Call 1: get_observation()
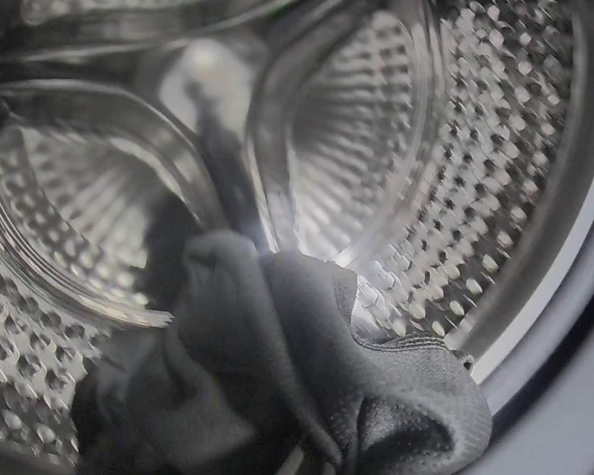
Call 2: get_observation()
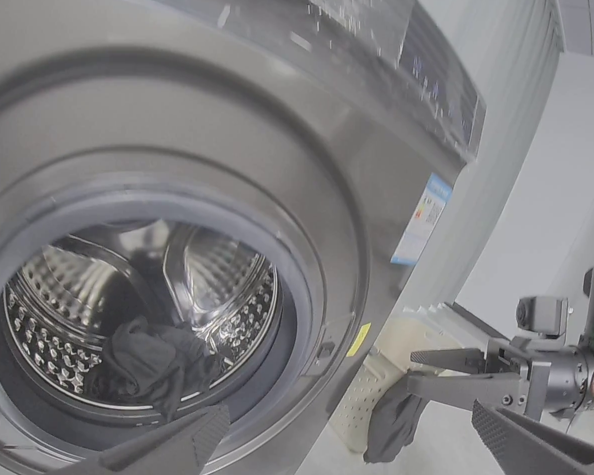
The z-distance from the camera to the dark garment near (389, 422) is 0.473m.
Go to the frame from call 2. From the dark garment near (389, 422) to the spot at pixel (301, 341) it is 0.416m.
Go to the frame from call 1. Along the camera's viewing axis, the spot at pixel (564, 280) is 0.076m out.
